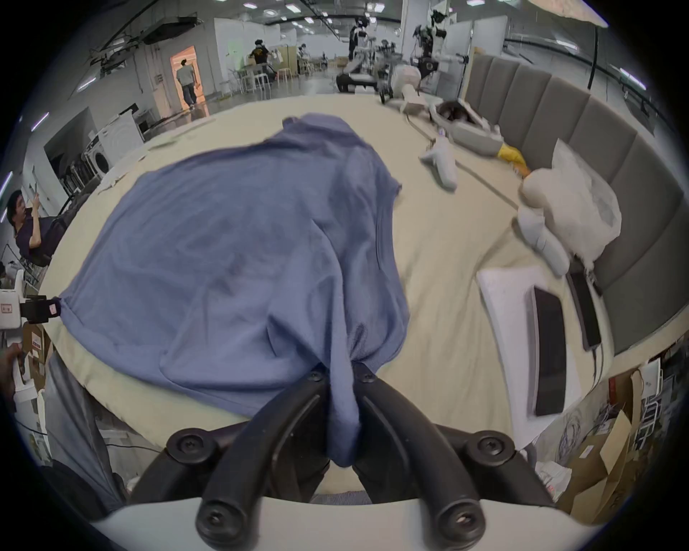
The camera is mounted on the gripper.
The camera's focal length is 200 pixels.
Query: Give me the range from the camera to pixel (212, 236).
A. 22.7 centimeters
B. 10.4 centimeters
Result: A
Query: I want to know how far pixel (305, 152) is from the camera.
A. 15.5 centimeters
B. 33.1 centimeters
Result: B
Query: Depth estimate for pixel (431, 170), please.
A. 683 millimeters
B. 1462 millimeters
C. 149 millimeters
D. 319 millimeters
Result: D
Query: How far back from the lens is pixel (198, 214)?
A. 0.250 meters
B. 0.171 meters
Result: A
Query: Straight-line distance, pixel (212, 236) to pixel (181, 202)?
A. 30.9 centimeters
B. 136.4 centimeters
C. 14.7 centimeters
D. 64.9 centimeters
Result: C
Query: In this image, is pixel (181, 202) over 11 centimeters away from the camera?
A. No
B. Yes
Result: B
